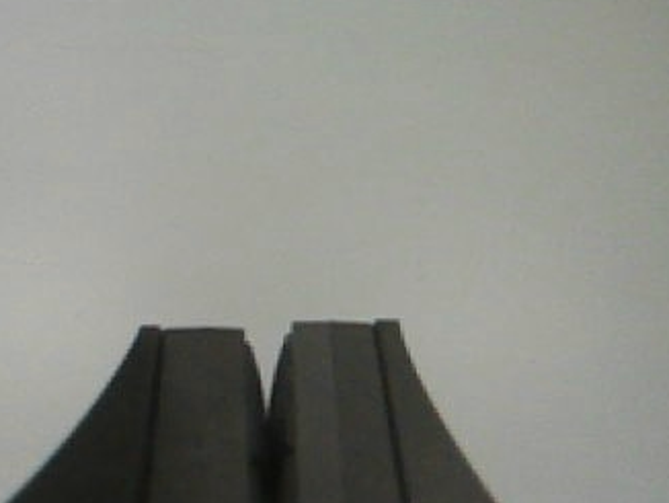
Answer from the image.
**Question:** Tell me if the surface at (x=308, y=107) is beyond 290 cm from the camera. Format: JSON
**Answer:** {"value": false}

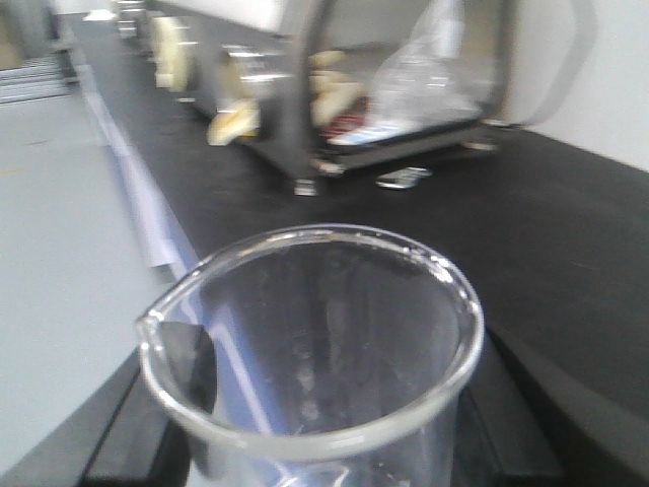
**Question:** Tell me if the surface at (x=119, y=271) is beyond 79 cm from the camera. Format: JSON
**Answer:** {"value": true}

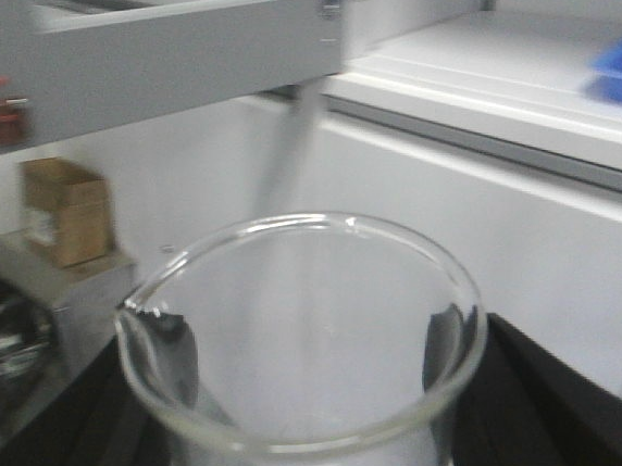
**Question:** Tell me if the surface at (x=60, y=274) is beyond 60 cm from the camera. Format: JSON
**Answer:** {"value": true}

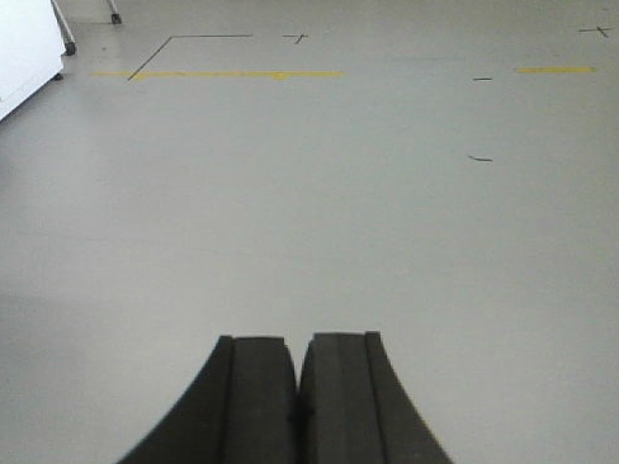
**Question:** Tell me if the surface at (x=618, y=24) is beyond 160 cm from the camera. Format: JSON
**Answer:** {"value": true}

